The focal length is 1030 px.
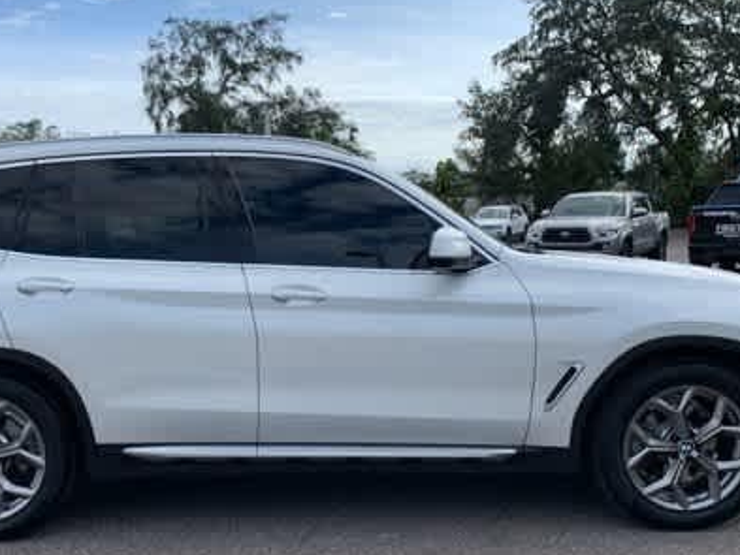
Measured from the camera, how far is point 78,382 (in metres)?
4.43

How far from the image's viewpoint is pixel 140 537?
4599 mm

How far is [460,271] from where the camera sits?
4596 millimetres

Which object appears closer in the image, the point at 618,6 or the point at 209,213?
the point at 209,213

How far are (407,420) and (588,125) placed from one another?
159 feet

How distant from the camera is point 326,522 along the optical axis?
4.83 metres

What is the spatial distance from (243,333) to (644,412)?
1834mm

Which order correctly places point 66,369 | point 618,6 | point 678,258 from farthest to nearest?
point 618,6 → point 678,258 → point 66,369

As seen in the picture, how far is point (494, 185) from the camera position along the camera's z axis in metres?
54.5

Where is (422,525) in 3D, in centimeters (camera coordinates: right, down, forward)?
(25, 116, 478)

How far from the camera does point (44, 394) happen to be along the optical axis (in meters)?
4.52

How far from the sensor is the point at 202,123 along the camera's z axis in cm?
5387

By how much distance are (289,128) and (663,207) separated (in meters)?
19.8

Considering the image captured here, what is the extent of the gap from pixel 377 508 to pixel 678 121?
48318 millimetres

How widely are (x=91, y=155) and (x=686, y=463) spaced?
9.97 feet

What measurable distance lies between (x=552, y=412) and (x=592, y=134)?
48.0 metres

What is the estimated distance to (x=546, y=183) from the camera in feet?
173

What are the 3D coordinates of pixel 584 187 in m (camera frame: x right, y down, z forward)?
(10.55, -4.42, 52.22)

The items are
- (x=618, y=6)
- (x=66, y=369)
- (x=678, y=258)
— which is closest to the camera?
(x=66, y=369)

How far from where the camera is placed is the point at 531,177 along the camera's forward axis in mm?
53764

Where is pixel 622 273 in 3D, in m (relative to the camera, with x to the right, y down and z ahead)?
(1.14, -0.01, 4.77)

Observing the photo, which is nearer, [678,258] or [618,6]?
[678,258]
